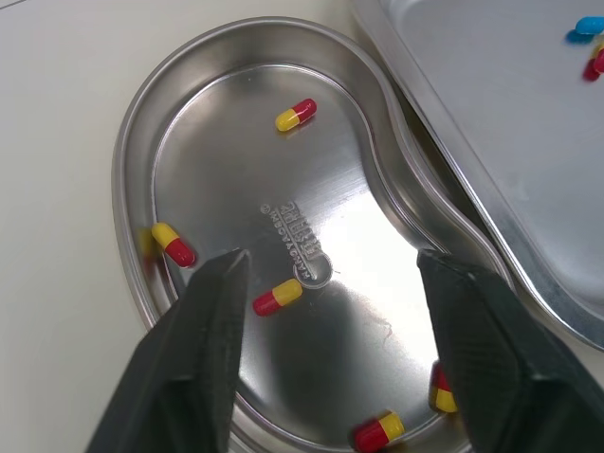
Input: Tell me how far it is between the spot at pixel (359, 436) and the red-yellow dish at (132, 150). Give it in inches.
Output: 6 inches
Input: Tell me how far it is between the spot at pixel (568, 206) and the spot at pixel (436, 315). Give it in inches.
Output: 4 inches
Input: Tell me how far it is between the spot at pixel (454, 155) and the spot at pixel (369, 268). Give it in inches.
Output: 2 inches
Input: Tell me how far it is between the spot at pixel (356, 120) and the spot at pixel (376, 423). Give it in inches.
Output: 5 inches
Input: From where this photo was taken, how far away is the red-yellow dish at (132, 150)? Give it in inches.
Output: 6 inches
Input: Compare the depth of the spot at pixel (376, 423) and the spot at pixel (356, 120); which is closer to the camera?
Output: the spot at pixel (376, 423)
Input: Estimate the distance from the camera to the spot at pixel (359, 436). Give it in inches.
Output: 5 inches
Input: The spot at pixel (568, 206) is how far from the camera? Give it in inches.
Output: 6 inches
